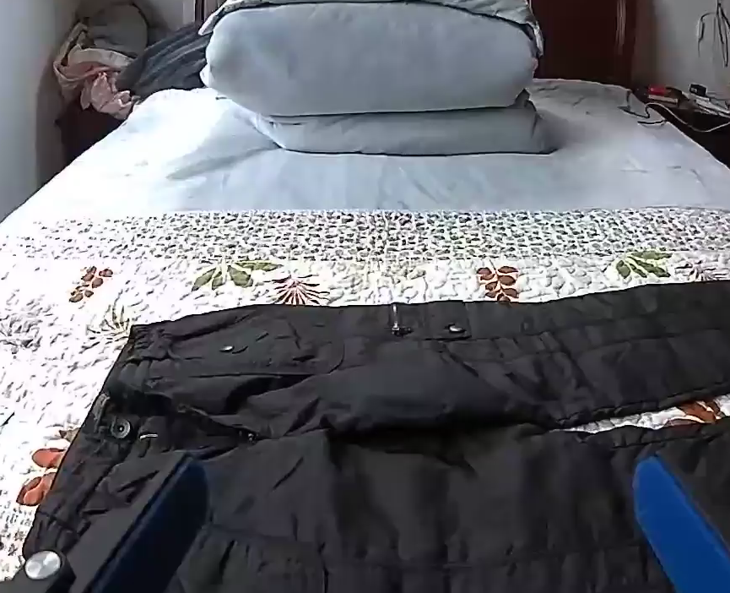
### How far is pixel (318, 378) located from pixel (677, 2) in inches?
97.2 inches

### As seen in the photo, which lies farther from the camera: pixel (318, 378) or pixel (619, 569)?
pixel (318, 378)

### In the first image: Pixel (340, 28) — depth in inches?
39.6 inches

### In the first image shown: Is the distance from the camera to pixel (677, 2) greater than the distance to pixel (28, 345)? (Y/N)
Y

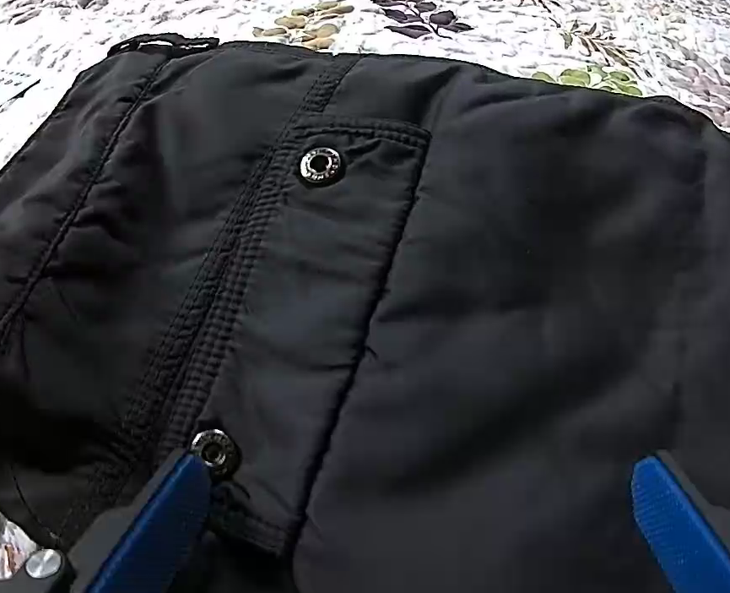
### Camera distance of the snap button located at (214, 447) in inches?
4.9 inches

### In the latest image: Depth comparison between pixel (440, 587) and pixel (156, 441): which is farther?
pixel (156, 441)

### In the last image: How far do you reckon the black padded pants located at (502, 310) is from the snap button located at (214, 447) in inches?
3.4 inches

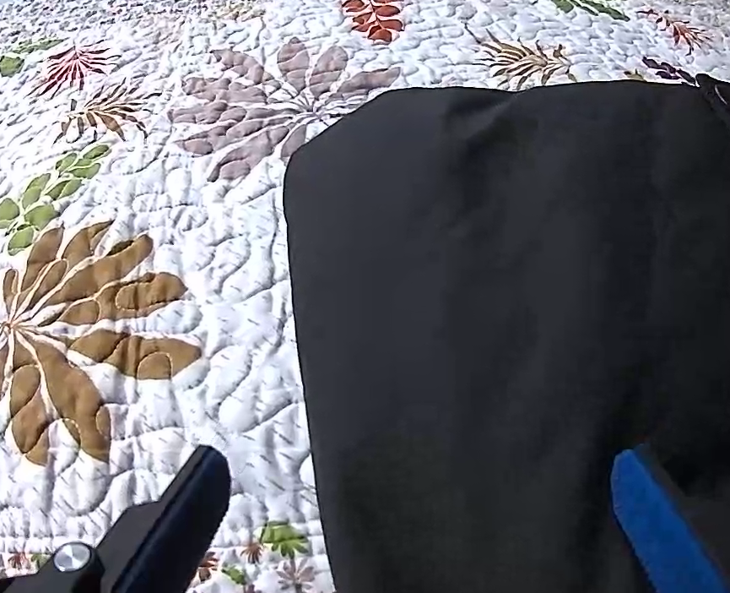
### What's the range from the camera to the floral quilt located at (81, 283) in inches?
10.5 inches

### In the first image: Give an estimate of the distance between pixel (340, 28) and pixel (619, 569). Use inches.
42.1 inches

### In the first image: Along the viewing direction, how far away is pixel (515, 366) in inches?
21.3 inches

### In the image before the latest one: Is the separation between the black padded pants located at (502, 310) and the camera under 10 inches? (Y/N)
Y

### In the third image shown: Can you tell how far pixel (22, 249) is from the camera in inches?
11.2 inches

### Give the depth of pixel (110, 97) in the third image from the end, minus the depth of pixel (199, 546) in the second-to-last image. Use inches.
65.6 inches

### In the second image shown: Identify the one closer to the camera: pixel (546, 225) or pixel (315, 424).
pixel (315, 424)

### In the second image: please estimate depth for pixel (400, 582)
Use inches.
4.2 inches

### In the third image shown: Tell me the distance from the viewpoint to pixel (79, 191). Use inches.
12.4 inches

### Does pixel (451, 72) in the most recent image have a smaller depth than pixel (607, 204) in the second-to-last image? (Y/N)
N

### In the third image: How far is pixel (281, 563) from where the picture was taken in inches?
7.5 inches

